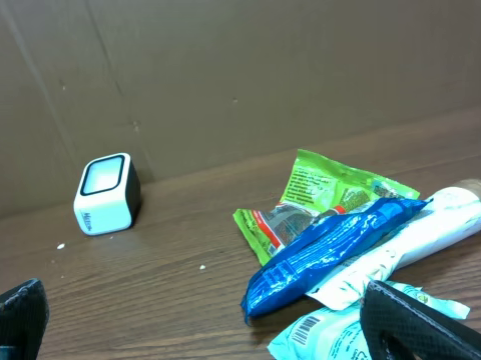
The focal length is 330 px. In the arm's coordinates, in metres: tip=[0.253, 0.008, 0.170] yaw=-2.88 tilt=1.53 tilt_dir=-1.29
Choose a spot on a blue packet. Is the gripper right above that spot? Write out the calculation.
Blue packet: pixel (338, 239)
Where the gripper would land: below the image
Gap right in the image ~ 0.085 m
Gap up in the image ~ 0.164 m
Image right, in the arm's axes = (cos(yaw), sin(yaw)) = (cos(-2.88), sin(-2.88)) = (-0.966, -0.259)
Image up, in the arm's axes = (-sin(yaw), cos(yaw)) = (0.259, -0.966)
Move = gap right * image right + gap up * image up = 0.085 * (-0.966, -0.259) + 0.164 * (0.259, -0.966) = (-0.040, -0.180) m
Target = tip + move = (0.253, 0.008) + (-0.040, -0.180) = (0.213, -0.172) m
Distance to move = sqrt((-0.040)**2 + (-0.180)**2) = 0.184 m
Lined up (within 0.02 m)? 0.184 >= 0.02, so no
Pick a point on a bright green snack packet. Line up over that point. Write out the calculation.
Bright green snack packet: pixel (331, 188)
Where the gripper would land: below the image
Gap right in the image ~ 0.114 m
Gap up in the image ~ 0.270 m
Image right, in the arm's axes = (cos(yaw), sin(yaw)) = (cos(-2.88), sin(-2.88)) = (-0.966, -0.259)
Image up, in the arm's axes = (-sin(yaw), cos(yaw)) = (0.259, -0.966)
Move = gap right * image right + gap up * image up = 0.114 * (-0.966, -0.259) + 0.270 * (0.259, -0.966) = (-0.040, -0.290) m
Target = tip + move = (0.253, 0.008) + (-0.040, -0.290) = (0.213, -0.282) m
Distance to move = sqrt((-0.040)**2 + (-0.290)**2) = 0.293 m
Lined up before the move (within 0.02 m)? 0.293 >= 0.02, so no
